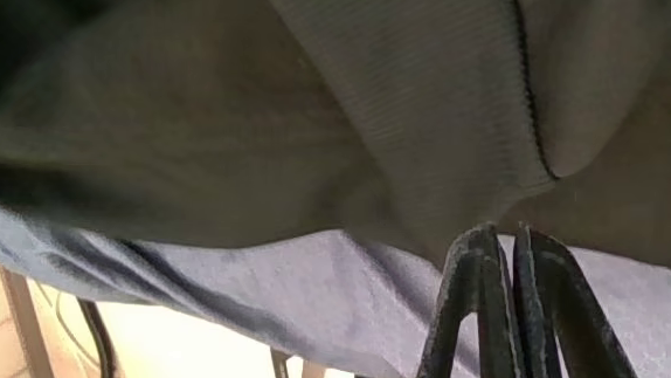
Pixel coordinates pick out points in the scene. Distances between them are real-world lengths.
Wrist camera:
range the spot at pixel (638, 339) to the spot at pixel (276, 321): 20.7 centimeters
far object the spot at pixel (645, 231) vs the spot at pixel (202, 252): the spot at pixel (202, 252)
extra camera distance the spot at pixel (125, 275) compared to the spot at pixel (656, 247): 22.5 centimeters
nearer to lens (the spot at pixel (638, 339) / the spot at pixel (276, 321)): the spot at pixel (638, 339)
camera-to-spot at pixel (248, 260) distance: 39.2 centimeters
